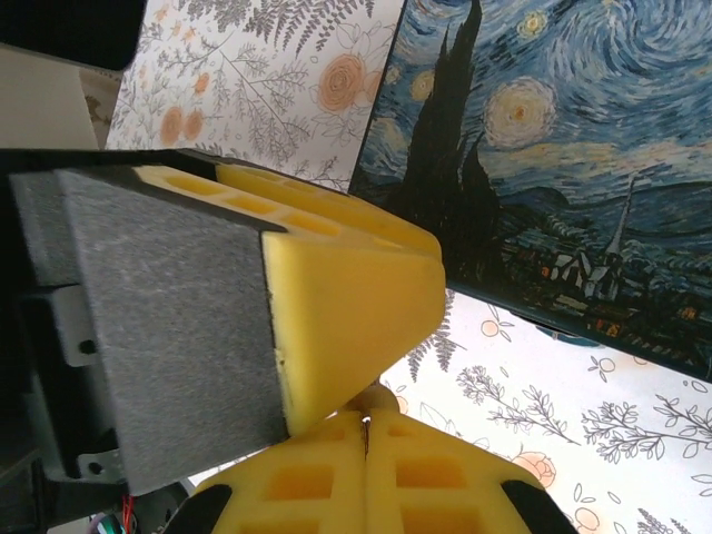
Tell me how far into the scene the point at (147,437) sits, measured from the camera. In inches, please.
2.9 inches.
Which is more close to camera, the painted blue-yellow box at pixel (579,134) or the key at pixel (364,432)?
The key.
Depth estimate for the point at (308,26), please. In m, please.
0.317 metres.
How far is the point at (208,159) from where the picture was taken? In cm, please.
11.7 centimetres.
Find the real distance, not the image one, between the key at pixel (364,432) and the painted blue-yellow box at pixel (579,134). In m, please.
0.105 metres.
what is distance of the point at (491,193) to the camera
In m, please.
0.141 metres.
